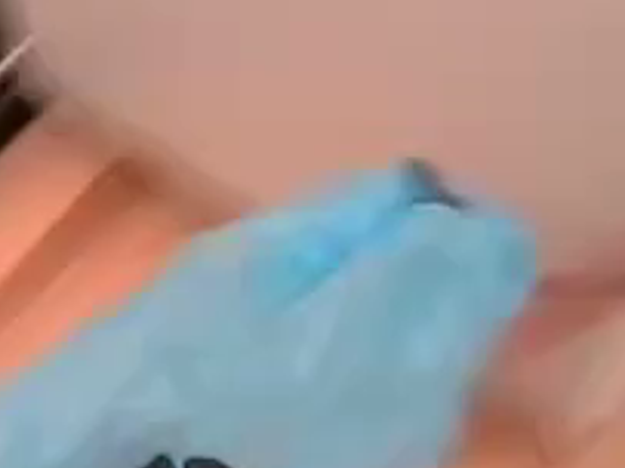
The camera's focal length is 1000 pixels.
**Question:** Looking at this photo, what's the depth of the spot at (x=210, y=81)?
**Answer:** 36.6 centimetres

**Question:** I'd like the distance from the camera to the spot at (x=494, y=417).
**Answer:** 39.1 centimetres

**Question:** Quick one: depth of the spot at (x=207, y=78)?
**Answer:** 36.6 centimetres

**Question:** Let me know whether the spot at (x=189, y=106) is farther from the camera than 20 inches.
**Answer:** No

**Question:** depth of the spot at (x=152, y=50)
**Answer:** 37.7 centimetres

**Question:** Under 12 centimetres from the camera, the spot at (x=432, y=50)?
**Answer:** No

